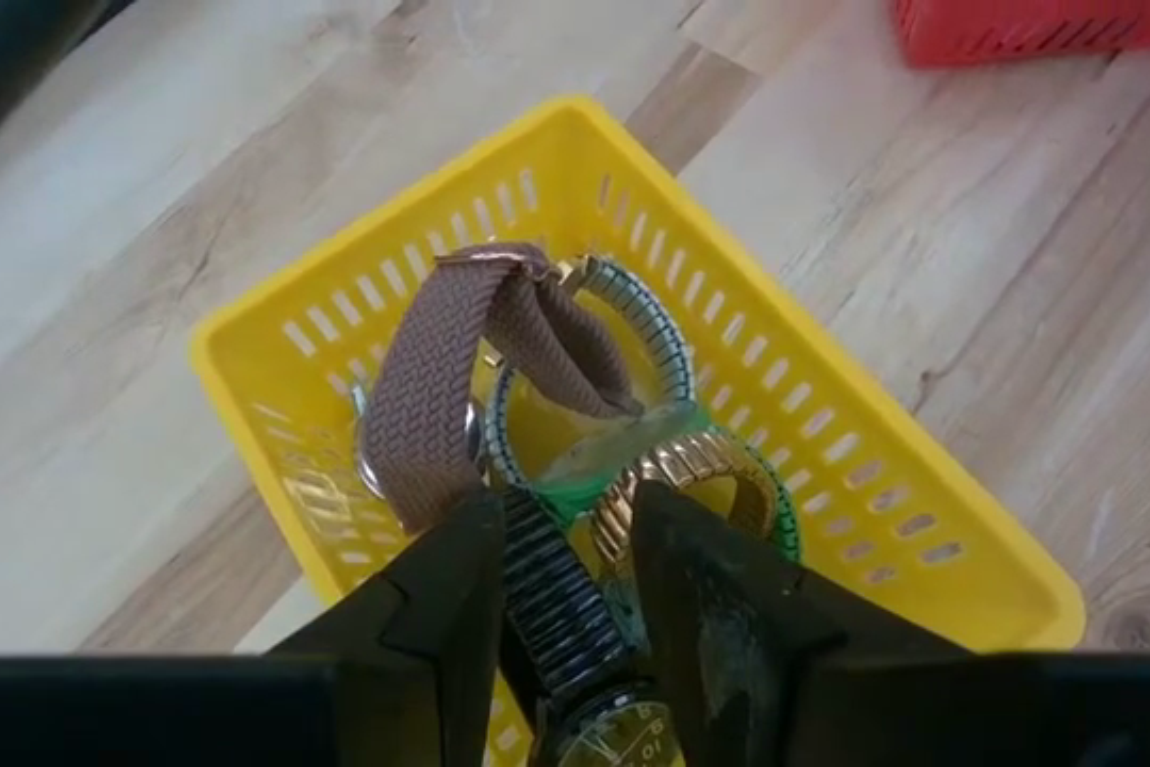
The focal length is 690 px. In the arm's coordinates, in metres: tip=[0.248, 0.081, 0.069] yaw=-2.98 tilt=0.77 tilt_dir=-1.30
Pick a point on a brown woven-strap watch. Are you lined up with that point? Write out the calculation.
Brown woven-strap watch: pixel (463, 365)
Spot straight below the gripper: (579, 545)
Error right in the picture: about -0.020 m
Error up in the picture: about 0.031 m
Picture right, in the arm's axes = (cos(yaw), sin(yaw)) = (cos(-2.98), sin(-2.98)) = (-0.987, -0.161)
Picture up, in the arm's axes = (-sin(yaw), cos(yaw)) = (0.161, -0.987)
Move = error right * picture right + error up * picture up = -0.020 * (-0.987, -0.161) + 0.031 * (0.161, -0.987) = (0.025, -0.027) m
Target = tip + move = (0.248, 0.081) + (0.025, -0.027) = (0.273, 0.054) m
Distance to move = sqrt(0.025^2 + (-0.027)^2) = 0.037 m
Lined up (within 0.02 m)? 0.037 >= 0.02, so no
